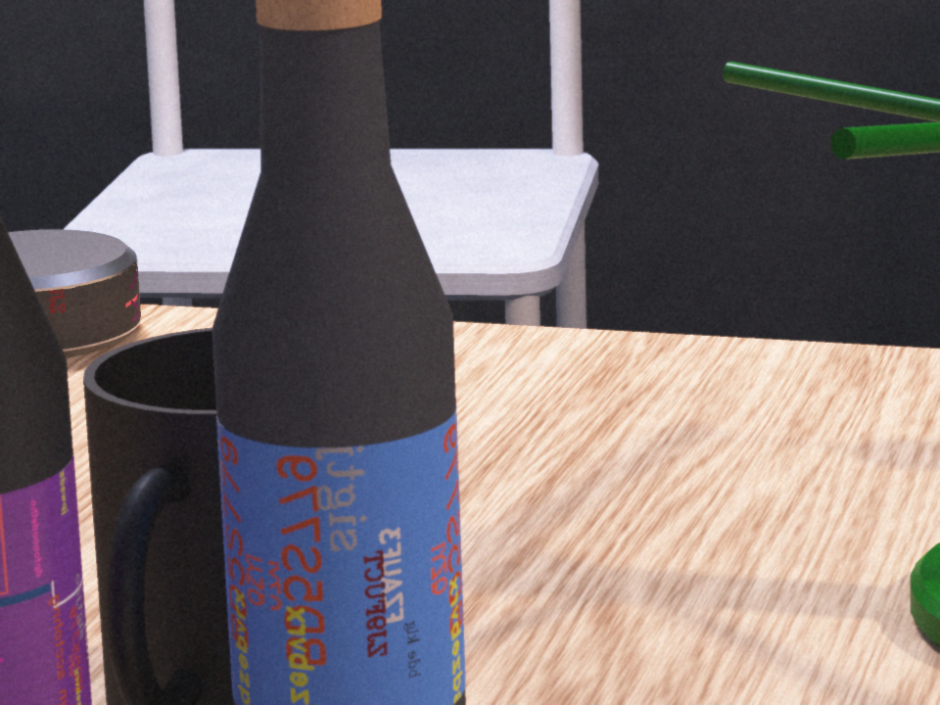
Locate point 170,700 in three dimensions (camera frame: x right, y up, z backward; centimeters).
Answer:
(-7.9, -9.2, -78.2)

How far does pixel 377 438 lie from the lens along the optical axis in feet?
2.336

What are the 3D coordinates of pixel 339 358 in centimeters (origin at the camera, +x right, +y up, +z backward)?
(-3.1, -0.2, -70.4)

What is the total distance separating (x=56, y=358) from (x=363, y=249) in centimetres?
7.8

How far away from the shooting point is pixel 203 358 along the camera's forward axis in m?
0.852

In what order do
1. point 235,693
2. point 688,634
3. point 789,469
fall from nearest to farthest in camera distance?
point 235,693 → point 688,634 → point 789,469

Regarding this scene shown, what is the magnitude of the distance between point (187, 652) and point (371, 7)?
0.196 meters

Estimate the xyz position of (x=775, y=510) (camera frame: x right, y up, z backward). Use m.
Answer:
(0.103, -0.053, -0.994)

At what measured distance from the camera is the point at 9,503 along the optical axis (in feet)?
2.254

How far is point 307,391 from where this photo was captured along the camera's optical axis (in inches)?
27.82

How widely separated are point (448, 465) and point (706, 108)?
2729 millimetres

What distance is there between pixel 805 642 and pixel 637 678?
56mm

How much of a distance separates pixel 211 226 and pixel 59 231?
4.164 ft

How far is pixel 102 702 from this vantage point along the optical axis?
0.856 metres

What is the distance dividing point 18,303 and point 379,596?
0.115 meters

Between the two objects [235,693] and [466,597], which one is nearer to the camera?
[235,693]

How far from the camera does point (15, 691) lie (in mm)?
699

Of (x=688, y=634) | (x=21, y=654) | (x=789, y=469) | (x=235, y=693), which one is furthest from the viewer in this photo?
(x=789, y=469)

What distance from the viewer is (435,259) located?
2386 millimetres

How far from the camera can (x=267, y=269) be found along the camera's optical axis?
70.9cm

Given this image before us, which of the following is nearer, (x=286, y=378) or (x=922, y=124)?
(x=286, y=378)

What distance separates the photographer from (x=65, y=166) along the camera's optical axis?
355.2 cm
